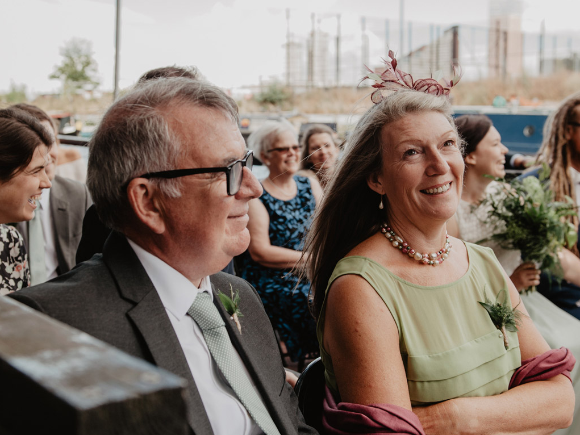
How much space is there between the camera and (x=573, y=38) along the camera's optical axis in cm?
2865

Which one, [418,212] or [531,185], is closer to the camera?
[418,212]

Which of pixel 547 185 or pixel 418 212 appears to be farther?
pixel 547 185

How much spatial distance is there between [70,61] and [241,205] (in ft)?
115

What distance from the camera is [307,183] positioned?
4.17m

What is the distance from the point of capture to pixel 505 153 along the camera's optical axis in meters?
3.83

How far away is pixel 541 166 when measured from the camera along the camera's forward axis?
12.4 ft

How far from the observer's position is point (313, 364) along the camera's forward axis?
202 cm

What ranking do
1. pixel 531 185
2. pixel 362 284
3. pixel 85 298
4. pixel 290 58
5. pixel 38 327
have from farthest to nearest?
1. pixel 290 58
2. pixel 531 185
3. pixel 362 284
4. pixel 85 298
5. pixel 38 327

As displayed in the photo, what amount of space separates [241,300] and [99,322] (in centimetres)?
53

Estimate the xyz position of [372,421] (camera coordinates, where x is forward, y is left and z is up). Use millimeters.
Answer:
(1683, -218, -542)

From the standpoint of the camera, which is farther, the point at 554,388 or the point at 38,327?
the point at 554,388

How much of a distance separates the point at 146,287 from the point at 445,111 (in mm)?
1259

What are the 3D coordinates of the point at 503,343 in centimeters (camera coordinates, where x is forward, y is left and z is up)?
(201, -67, -39)

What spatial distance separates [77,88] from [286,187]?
32744 millimetres

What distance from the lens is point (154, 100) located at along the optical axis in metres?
1.46

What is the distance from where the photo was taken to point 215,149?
1.47m

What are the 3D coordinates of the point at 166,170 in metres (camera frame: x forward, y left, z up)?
(1.44, 0.29, 0.11)

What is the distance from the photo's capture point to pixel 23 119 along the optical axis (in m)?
2.43

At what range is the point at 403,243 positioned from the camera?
206 centimetres

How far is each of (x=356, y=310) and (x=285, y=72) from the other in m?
31.9

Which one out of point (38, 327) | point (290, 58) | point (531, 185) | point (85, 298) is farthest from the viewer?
point (290, 58)

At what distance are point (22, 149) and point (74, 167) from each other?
7.75 feet
